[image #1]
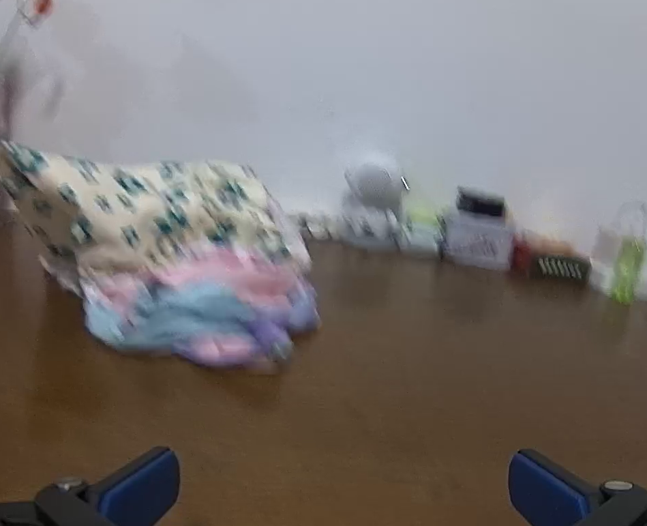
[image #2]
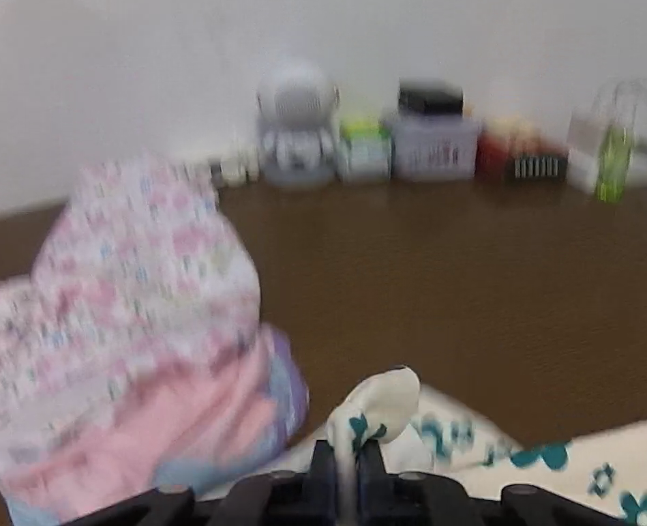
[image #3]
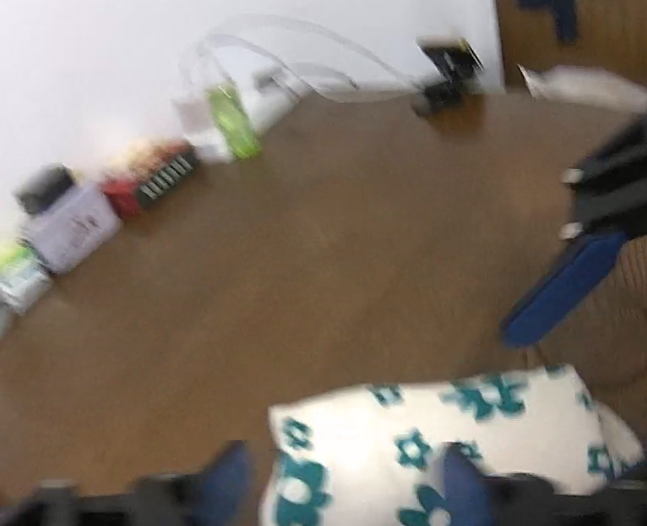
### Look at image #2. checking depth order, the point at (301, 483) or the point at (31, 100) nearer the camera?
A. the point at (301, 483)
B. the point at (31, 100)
A.

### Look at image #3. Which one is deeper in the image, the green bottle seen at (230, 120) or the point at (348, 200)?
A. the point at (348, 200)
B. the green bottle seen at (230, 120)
B.

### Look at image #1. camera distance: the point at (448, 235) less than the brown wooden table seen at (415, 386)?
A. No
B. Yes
A.

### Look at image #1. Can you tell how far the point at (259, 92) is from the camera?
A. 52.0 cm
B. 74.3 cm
B.

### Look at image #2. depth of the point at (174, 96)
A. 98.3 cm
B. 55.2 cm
B.

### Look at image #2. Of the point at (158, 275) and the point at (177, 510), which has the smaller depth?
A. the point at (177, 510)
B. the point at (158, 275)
A.

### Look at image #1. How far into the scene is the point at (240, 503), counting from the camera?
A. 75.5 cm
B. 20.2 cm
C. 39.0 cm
B.

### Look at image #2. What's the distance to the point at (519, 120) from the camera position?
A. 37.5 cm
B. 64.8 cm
B.

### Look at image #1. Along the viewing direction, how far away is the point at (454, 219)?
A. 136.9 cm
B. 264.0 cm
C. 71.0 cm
C.

